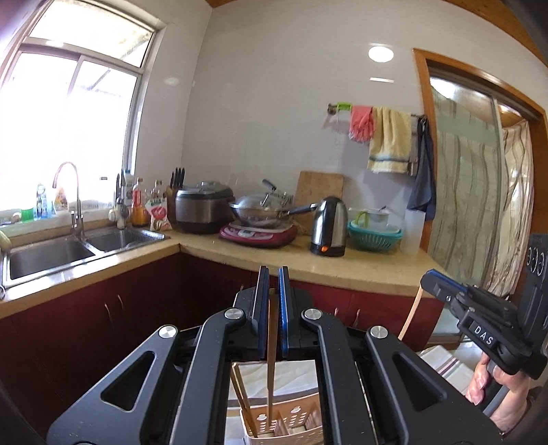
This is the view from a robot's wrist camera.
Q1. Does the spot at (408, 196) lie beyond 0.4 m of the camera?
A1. yes

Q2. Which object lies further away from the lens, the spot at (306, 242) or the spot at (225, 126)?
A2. Between the spot at (306, 242) and the spot at (225, 126), the one lying at greater depth is the spot at (225, 126).

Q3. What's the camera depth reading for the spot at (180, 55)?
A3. From the viewpoint of this photo, the spot at (180, 55) is 1.190 m away.

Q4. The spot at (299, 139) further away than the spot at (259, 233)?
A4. yes

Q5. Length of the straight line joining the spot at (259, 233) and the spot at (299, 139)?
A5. Measured in 3D, the distance from the spot at (259, 233) to the spot at (299, 139) is 0.647 m.

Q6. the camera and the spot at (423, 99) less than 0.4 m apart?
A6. no

